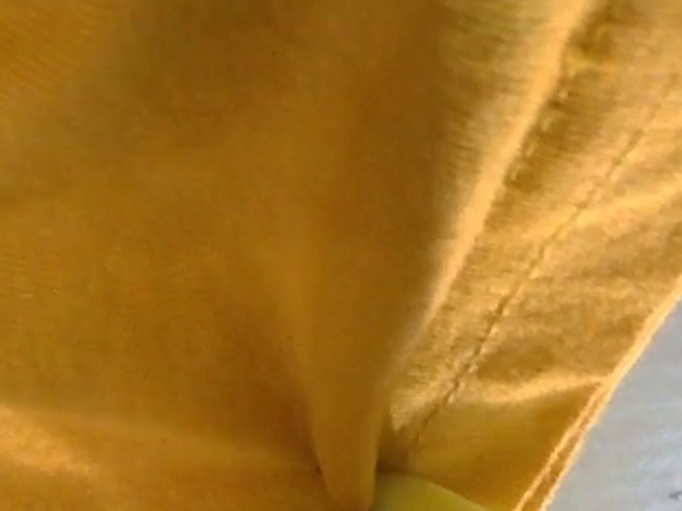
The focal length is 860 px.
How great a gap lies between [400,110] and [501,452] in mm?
39

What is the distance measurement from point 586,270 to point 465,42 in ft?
0.082

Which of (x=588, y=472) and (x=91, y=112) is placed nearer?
(x=91, y=112)

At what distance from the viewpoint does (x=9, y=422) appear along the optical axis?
0.294ft

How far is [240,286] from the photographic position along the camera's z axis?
0.082 metres

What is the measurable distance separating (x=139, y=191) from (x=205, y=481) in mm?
33

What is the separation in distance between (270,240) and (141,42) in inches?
0.84

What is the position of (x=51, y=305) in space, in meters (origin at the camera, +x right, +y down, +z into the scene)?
(-0.027, 0.005, 0.082)

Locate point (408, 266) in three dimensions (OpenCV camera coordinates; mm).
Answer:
(6, 1, 74)

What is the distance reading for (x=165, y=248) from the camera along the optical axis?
0.266 feet

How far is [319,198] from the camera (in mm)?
76

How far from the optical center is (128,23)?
68 mm

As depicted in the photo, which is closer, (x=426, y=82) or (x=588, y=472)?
(x=426, y=82)

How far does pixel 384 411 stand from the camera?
84 mm

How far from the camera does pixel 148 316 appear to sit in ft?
0.273

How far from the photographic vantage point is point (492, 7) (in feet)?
0.206

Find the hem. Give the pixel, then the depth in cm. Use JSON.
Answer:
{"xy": [380, 433], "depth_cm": 8.5}
